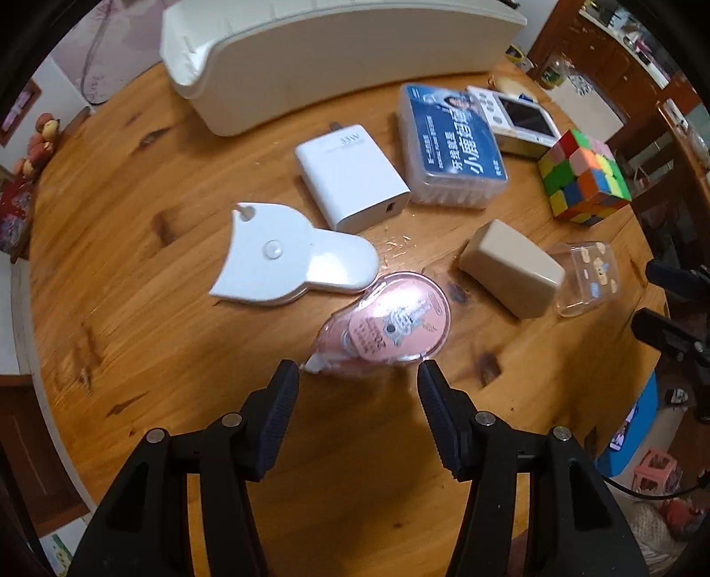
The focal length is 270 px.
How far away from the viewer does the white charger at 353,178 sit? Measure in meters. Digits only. 0.130
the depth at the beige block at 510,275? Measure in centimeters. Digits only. 12.0
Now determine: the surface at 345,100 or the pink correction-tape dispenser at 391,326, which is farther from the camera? surface at 345,100
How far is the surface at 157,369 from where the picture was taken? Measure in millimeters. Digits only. 133
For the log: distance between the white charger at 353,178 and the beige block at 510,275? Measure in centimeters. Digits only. 9.4
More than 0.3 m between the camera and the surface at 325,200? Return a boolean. false
